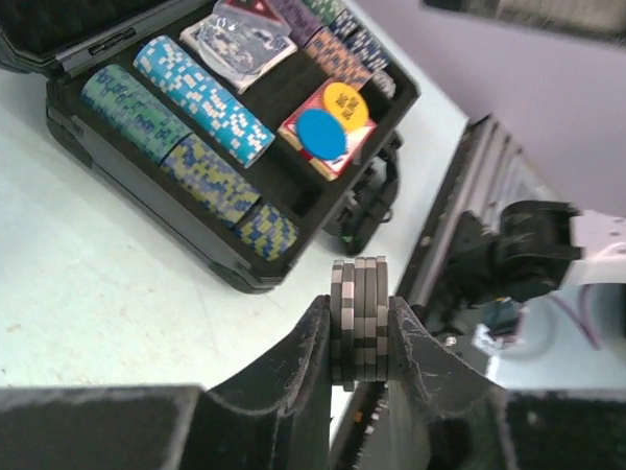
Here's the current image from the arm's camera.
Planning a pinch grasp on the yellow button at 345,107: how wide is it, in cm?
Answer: 4.9 centimeters
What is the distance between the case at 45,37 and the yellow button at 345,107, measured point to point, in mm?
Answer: 238 millimeters
